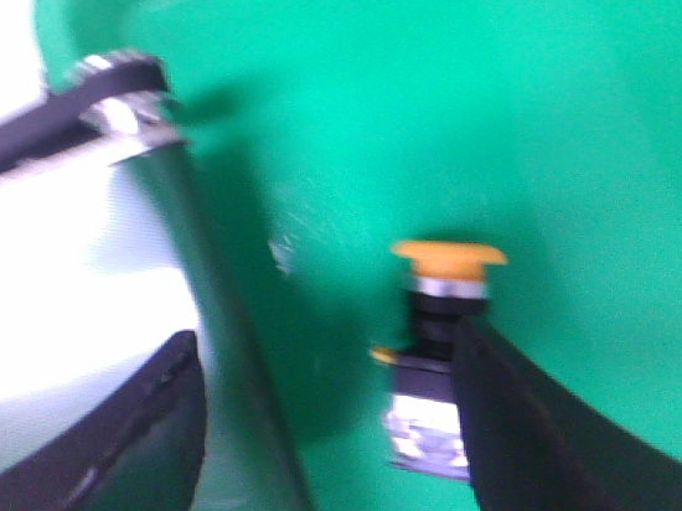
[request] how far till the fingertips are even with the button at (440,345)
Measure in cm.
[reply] 8.1cm in the pointing direction.
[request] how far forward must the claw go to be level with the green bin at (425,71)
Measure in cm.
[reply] Looks like 14.5cm.
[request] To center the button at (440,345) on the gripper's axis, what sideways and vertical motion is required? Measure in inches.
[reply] Move 1.5in right and 1.9in down.
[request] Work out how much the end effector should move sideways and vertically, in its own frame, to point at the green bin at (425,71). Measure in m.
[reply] Move the gripper 0.036m right and 0.036m up.
